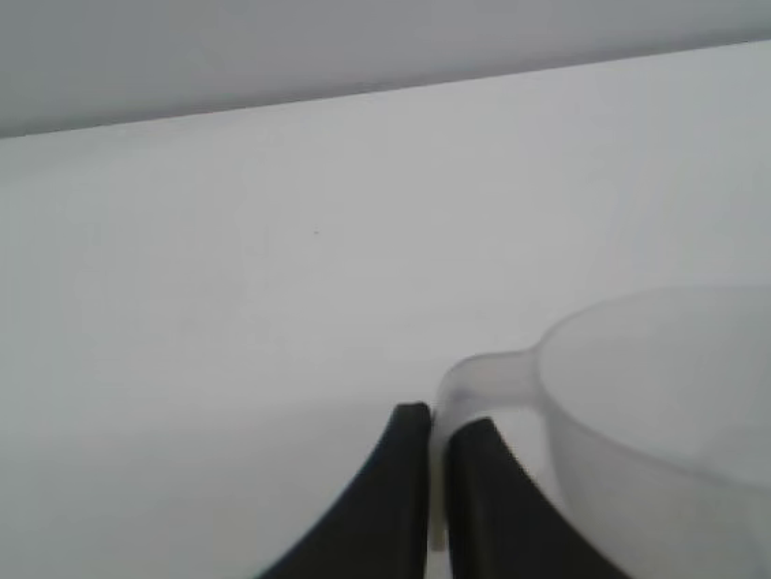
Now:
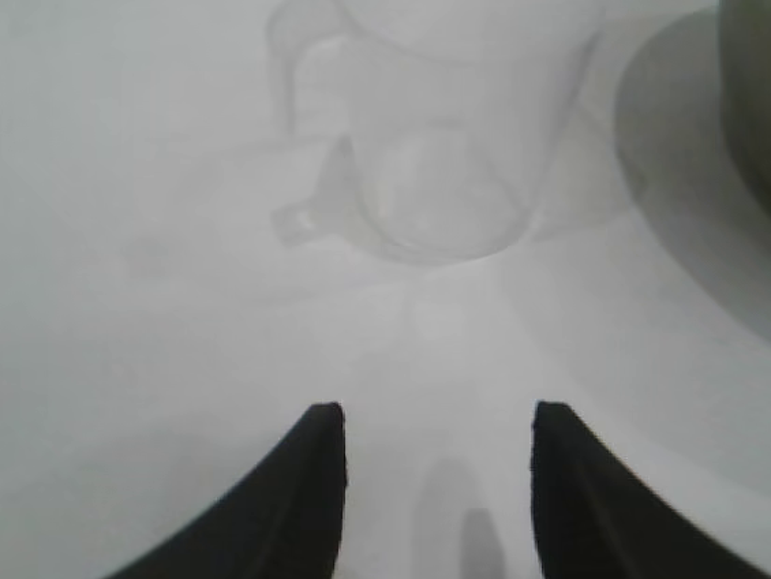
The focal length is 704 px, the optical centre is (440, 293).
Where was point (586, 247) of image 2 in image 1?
out of view
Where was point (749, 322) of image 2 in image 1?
out of view
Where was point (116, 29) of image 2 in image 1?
[273, 341]
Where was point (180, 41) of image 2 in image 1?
[342, 363]
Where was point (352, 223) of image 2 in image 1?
out of view
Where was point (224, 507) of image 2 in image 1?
on the gripper
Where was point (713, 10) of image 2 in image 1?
out of view
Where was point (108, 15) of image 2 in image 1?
[268, 321]
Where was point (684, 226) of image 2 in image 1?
out of view
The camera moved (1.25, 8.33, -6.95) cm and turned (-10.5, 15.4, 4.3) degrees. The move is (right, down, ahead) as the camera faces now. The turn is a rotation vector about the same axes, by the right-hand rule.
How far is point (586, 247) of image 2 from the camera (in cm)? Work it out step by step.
In image 1: out of view, so can't triangulate
Depth by eye: about 22.2 cm
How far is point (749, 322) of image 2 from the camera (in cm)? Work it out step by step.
In image 1: out of view, so can't triangulate
Depth by eye: about 21.0 cm
